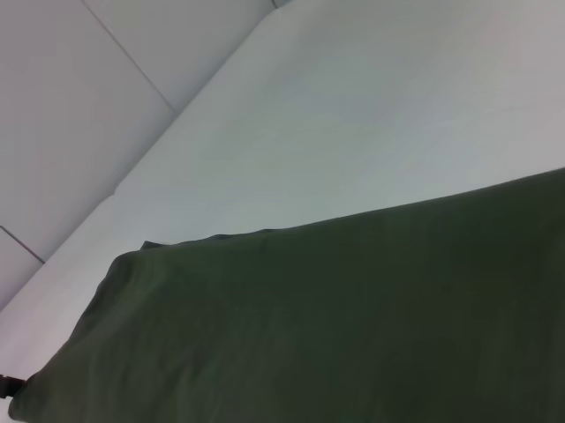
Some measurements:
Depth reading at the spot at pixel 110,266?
around 0.681 meters
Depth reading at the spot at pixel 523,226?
around 0.325 meters
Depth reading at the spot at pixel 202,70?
around 1.130 meters
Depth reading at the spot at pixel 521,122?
around 0.406 meters
